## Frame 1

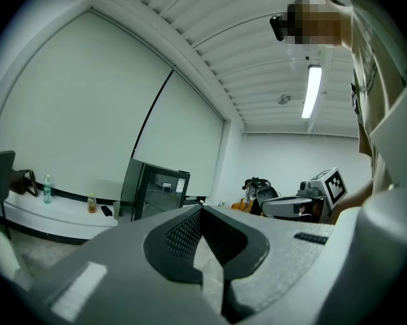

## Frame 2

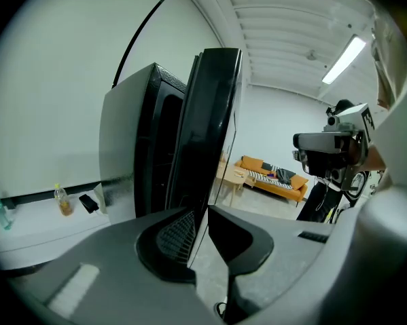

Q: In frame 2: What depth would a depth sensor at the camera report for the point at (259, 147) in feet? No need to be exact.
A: 8ft
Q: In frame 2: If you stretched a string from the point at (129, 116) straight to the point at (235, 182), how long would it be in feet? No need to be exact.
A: 5ft
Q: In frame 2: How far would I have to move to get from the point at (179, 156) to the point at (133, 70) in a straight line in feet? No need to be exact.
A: 3ft
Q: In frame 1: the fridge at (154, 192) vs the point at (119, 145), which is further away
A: the point at (119, 145)
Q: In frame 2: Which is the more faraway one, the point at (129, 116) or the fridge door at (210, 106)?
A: the point at (129, 116)
